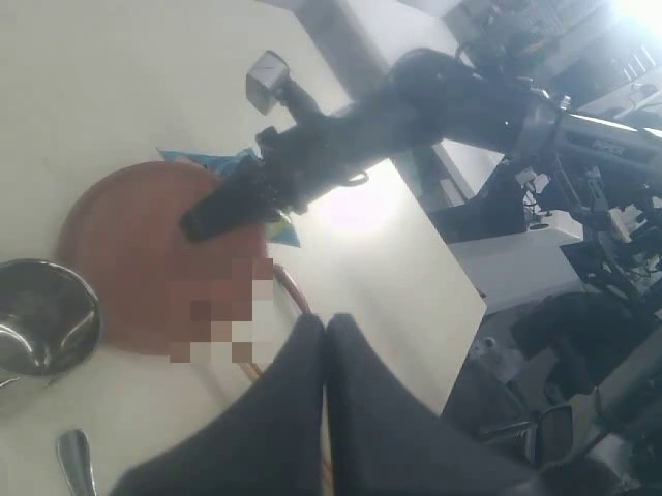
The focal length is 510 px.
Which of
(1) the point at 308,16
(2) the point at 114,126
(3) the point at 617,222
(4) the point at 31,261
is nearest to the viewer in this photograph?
(4) the point at 31,261

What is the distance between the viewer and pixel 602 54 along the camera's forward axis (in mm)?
3079

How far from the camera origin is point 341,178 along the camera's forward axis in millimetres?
392

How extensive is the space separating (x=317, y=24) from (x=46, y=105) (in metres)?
1.205

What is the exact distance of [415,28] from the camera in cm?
203.7

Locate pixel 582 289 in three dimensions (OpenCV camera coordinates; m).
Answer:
(0.957, 0.243, 1.946)

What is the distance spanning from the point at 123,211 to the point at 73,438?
0.161m

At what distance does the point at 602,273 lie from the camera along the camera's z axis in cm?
191.6

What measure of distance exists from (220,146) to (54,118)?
0.198 m

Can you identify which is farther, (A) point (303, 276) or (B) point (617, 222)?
(B) point (617, 222)

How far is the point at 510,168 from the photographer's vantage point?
5.902 ft

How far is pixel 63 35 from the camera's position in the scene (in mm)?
518

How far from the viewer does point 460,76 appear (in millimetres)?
378

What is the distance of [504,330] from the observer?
213.6 cm

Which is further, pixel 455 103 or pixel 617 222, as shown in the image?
pixel 617 222

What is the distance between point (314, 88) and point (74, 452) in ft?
2.437

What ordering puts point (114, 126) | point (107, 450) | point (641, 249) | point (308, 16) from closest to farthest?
point (107, 450)
point (114, 126)
point (308, 16)
point (641, 249)

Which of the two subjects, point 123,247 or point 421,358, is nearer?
point 123,247

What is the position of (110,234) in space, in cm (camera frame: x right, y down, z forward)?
(-16.5, 0.6, 38.4)

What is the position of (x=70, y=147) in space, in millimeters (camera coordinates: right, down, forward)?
(-226, -68, 447)

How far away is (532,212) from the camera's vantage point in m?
1.989

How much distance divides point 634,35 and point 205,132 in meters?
3.221

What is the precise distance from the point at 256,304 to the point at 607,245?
5.982 feet
